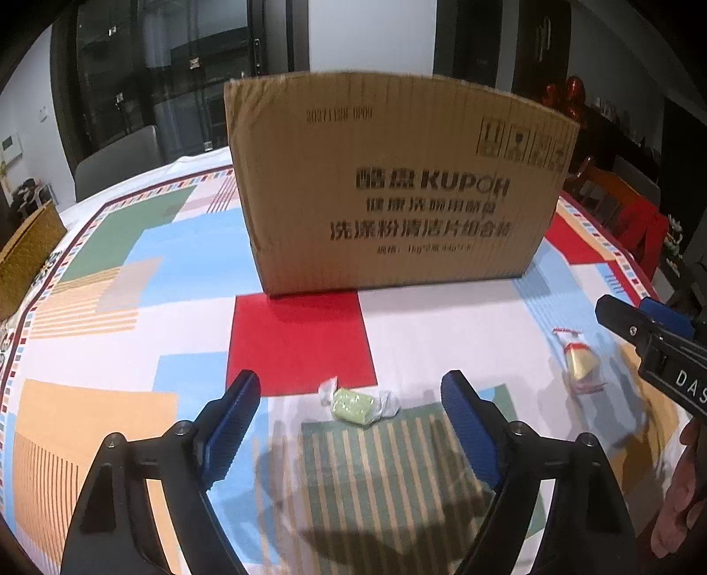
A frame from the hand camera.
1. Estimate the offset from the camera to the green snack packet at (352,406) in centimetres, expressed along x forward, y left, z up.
(14.4, -0.1, -5.9)
